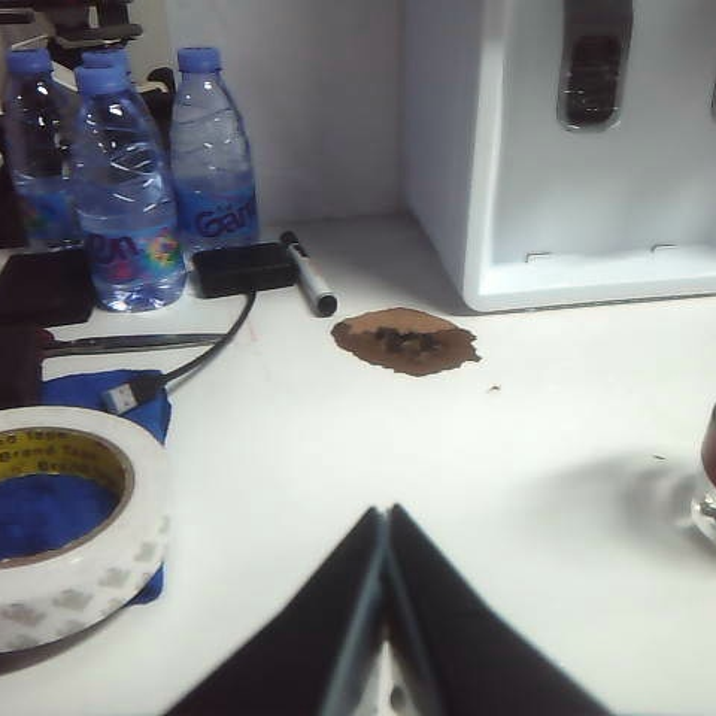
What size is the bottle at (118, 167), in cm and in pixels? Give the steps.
Real span ≈ 16.7 cm
Edge pixels: (102, 67), (142, 309)
Span in pixels = √((142 - 102)² + (309 - 67)²) = 245 px
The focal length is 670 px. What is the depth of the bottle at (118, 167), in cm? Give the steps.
Depth = focal length · real span / span in pixels = 670 · 16.7 / 245 = 45.7 cm
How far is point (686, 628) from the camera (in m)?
0.281
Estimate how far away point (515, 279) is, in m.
0.501
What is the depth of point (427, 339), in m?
0.468
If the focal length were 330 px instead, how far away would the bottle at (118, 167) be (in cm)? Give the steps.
Depth = focal length · real span / span in pixels = 330 · 16.7 / 245 = 22.5 cm
